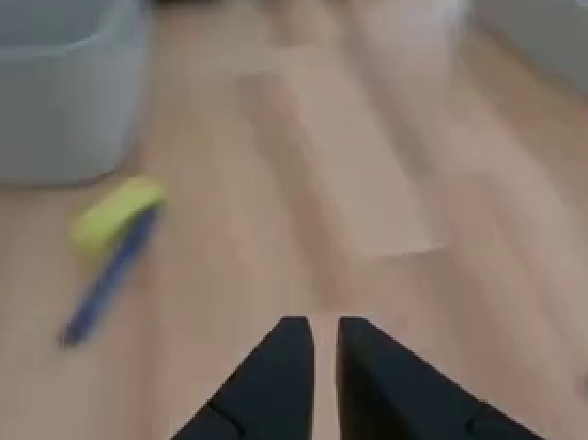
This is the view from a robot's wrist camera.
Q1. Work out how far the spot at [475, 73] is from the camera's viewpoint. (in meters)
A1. Roughly 0.44 meters

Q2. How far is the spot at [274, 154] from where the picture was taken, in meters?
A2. Roughly 0.38 meters

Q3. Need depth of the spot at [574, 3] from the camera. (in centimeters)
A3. Roughly 39 centimeters

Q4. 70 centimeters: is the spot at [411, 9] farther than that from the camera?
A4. No

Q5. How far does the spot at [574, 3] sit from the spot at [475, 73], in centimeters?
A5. Roughly 7 centimeters

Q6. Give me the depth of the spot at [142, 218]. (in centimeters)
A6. Roughly 34 centimeters

